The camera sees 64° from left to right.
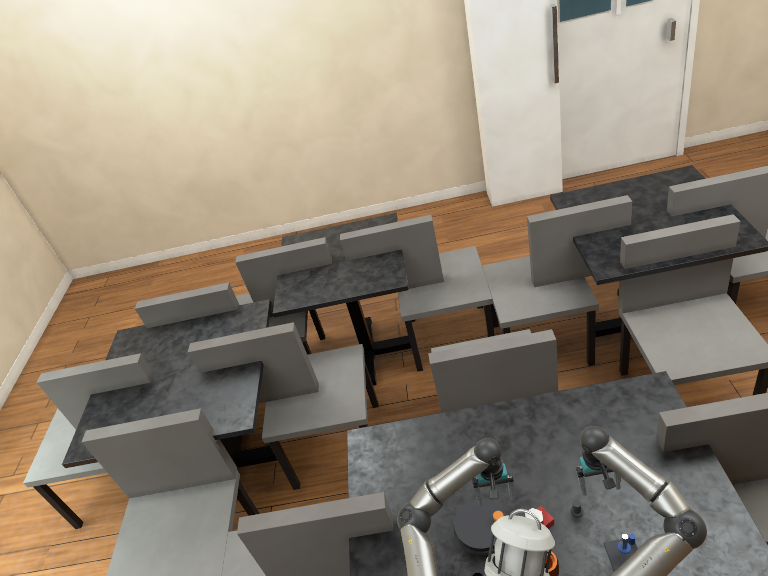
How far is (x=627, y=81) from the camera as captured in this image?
4.39 m

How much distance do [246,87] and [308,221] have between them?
1181mm

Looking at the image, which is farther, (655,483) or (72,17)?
(72,17)

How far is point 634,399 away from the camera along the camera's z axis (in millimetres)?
2249

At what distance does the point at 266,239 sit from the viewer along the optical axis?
16.693 ft

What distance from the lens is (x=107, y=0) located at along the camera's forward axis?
3921 millimetres

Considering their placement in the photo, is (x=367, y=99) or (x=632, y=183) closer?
(x=632, y=183)

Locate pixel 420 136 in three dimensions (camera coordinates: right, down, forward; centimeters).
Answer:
(27.8, -115.4, 463.8)

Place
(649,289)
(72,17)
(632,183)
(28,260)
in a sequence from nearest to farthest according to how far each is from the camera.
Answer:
(649,289) < (632,183) < (72,17) < (28,260)

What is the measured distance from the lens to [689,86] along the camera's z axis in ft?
14.51

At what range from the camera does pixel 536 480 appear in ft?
6.83

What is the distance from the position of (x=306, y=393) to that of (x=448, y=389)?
2.678 feet

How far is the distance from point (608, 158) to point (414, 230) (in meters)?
2.33

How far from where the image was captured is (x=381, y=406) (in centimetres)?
344.3

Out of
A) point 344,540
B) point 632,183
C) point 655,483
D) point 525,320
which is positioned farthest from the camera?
point 632,183

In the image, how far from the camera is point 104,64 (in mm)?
4165

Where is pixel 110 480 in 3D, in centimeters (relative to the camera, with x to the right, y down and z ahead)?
(-154.4, 108.7, 343.9)

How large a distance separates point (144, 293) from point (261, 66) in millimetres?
1996

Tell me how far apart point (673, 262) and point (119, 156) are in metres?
3.87

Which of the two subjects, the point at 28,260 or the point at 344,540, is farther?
the point at 28,260

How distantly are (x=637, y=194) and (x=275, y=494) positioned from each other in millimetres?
2461

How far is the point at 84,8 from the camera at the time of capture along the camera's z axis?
3.94 meters

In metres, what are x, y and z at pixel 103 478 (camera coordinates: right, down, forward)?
(-1.594, 1.083, 3.461)
